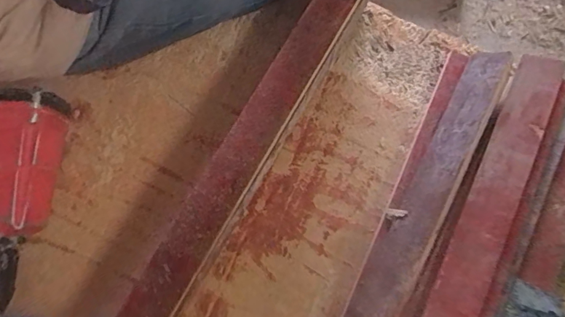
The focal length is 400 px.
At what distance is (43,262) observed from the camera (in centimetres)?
45.9

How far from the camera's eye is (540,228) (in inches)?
17.68

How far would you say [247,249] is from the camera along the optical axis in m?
0.467

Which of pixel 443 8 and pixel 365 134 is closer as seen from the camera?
pixel 365 134

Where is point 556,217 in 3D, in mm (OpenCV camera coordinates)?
(305, 66, 451)

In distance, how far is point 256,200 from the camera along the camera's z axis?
482 mm

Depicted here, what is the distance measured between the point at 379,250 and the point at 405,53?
0.266m

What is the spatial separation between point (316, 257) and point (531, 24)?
1263 mm

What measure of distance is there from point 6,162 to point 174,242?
19.1 cm

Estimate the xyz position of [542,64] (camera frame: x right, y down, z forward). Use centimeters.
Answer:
(30.8, -11.1, 48.4)

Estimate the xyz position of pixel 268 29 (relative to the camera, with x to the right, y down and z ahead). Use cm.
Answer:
(-1.9, -17.1, 53.7)

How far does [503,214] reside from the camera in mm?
434

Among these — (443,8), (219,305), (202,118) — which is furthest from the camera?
(443,8)

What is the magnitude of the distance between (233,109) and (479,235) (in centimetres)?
31.5

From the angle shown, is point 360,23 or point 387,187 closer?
point 387,187

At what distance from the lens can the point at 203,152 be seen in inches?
19.58

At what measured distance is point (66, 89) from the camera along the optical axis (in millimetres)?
499

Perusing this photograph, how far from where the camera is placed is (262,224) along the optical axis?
47.6 centimetres

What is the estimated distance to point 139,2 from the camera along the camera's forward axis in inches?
16.88

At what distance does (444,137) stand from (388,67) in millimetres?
123

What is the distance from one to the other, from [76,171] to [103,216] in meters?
0.065

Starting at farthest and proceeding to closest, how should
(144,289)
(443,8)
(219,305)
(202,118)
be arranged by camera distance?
(443,8), (202,118), (219,305), (144,289)

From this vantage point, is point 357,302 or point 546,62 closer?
point 357,302
